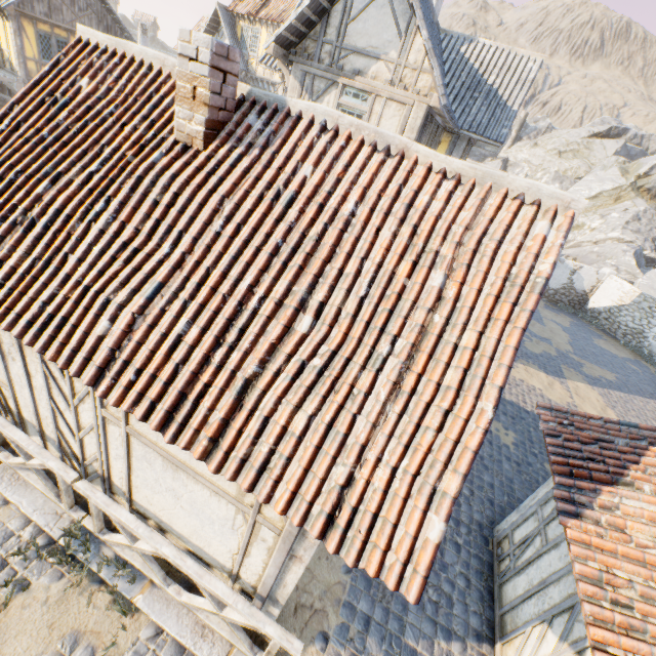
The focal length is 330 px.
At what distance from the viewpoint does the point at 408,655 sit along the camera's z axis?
4785 millimetres

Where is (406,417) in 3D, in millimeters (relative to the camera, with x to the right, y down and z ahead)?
(762, 871, 3186)

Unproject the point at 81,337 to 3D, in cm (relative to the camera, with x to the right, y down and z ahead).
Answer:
(-273, 11, 364)

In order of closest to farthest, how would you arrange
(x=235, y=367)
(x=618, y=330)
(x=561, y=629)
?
(x=235, y=367) → (x=561, y=629) → (x=618, y=330)

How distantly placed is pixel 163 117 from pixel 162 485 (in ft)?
16.3

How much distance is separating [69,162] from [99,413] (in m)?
3.40

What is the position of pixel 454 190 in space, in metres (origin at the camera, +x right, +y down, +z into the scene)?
(1.50, -1.63, 3.89)

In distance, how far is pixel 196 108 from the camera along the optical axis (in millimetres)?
4152

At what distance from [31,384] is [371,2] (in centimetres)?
1081

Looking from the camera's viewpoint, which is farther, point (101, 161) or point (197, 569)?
point (101, 161)

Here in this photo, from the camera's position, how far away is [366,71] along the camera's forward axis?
872 cm

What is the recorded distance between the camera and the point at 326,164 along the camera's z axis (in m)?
4.08

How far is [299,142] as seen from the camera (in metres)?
4.26

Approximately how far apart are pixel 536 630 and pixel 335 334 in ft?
17.0

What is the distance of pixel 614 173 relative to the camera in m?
35.3

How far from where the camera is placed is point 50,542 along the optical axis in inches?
183

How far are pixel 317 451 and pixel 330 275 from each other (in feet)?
6.06

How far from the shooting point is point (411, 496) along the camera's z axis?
2.95 metres

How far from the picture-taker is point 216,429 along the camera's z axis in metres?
3.22

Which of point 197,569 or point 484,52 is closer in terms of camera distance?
point 197,569

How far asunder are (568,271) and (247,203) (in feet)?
81.3

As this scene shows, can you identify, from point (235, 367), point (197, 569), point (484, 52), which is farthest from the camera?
point (484, 52)

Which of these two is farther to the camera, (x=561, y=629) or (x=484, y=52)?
(x=484, y=52)
